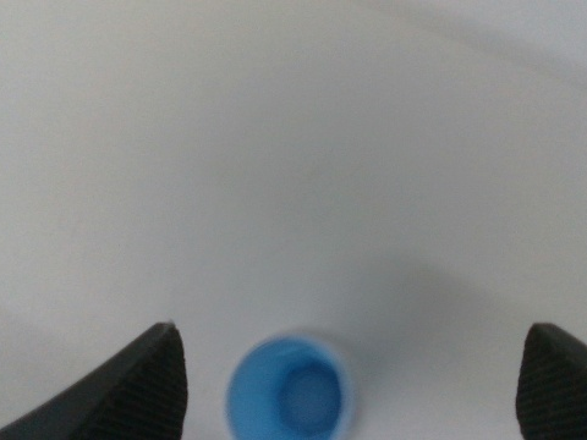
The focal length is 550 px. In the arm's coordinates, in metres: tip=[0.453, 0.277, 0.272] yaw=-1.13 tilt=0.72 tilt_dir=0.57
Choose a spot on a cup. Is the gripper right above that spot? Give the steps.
Cup: pixel (294, 391)
Spot straight below the gripper: (379, 410)
Offset right in the image ≈ -0.055 m
Offset up in the image ≈ 0.013 m
Image right, in the arm's axes = (cos(yaw), sin(yaw)) = (cos(-1.13), sin(-1.13)) = (0.427, -0.904)
Image up, in the arm's axes = (-sin(yaw), cos(yaw)) = (0.904, 0.427)
Move = offset right × image right + offset up × image up = -0.055 × (0.427, -0.904) + 0.013 × (0.904, 0.427) = (-0.012, 0.055) m
Goal = tip + move = (0.453, 0.277) + (-0.012, 0.055) = (0.441, 0.332) m
Length of the move = √((-0.012)² + 0.055²) = 0.056 m
Lined up (within 0.02 m)? 0.056 ≥ 0.02, so no
